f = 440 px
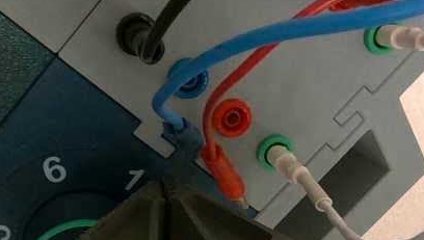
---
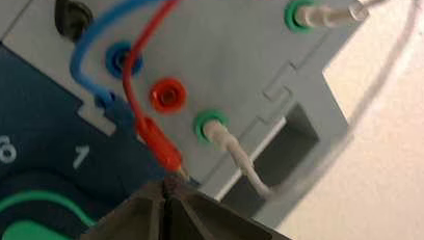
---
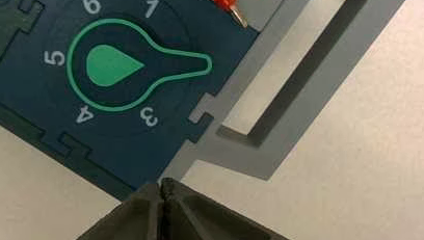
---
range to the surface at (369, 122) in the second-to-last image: 32.5 cm
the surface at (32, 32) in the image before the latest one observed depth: 14.7 cm
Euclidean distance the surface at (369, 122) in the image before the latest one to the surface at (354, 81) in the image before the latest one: 3.4 cm
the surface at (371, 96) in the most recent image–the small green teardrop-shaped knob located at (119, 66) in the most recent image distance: 19.4 cm
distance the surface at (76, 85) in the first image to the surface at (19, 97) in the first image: 1.9 cm
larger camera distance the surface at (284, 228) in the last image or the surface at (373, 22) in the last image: the surface at (284, 228) in the last image
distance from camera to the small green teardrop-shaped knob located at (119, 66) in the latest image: 19.2 cm
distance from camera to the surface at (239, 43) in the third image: 21.6 cm
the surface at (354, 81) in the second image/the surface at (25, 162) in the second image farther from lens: the surface at (354, 81) in the second image
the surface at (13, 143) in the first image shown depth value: 14.0 cm
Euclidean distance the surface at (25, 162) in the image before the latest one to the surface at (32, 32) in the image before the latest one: 5.0 cm
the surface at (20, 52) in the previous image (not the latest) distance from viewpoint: 14.7 cm
